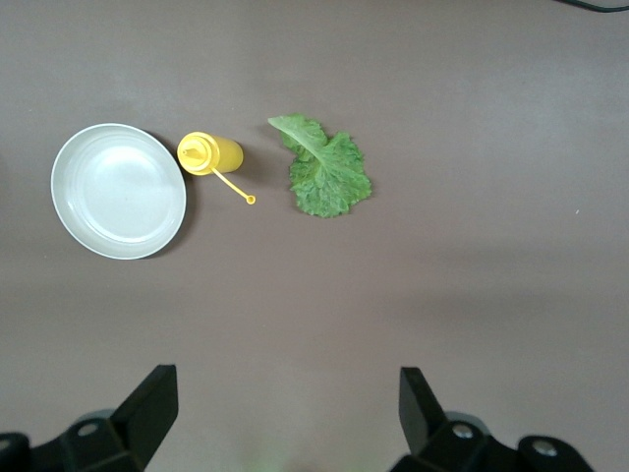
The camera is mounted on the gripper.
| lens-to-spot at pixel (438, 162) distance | 55.4 cm |
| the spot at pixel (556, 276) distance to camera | 58.6 cm |
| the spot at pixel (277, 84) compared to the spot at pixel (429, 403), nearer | The spot at pixel (429, 403) |
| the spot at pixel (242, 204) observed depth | 57.3 cm |
